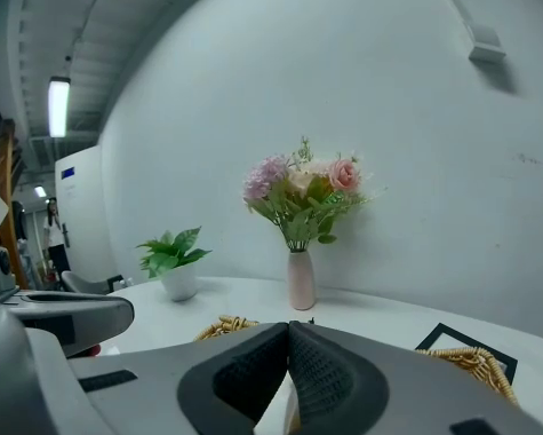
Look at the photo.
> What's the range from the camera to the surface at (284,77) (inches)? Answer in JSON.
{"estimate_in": 15.7}
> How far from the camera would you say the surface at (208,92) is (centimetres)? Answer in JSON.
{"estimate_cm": 54.3}
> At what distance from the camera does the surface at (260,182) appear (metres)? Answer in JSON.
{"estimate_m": 0.258}
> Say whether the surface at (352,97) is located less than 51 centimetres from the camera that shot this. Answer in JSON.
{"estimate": true}
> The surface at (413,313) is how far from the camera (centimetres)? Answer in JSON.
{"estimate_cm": 25.3}
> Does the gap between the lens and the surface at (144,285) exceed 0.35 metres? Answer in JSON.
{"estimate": true}
